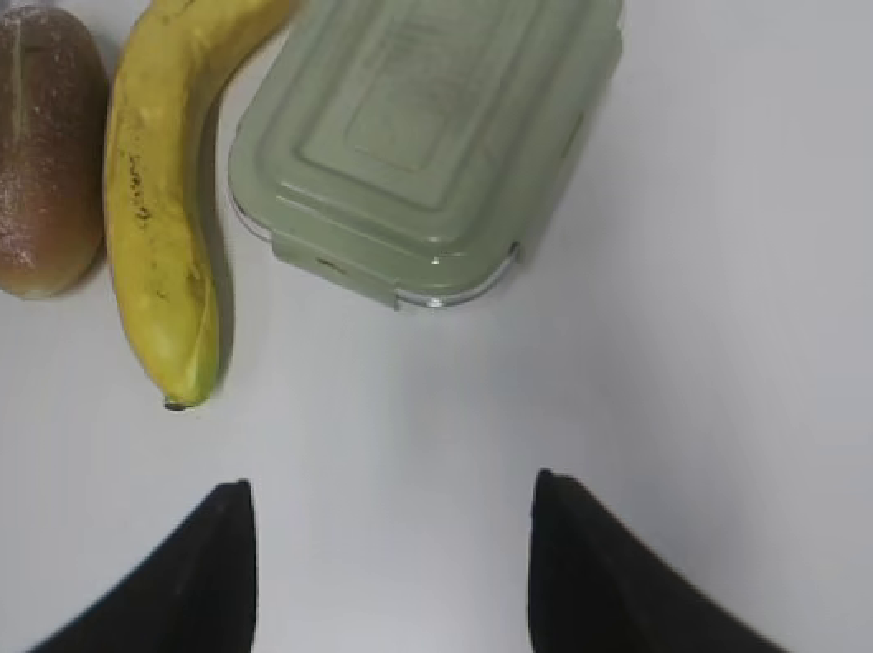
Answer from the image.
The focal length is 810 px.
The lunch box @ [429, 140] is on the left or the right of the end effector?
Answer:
right
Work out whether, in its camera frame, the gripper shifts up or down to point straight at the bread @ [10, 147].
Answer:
up
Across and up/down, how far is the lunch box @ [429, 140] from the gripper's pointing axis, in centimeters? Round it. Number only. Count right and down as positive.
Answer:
[2, -3]
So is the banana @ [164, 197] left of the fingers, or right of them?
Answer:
left
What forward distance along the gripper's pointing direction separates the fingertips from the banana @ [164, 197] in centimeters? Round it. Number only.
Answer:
19
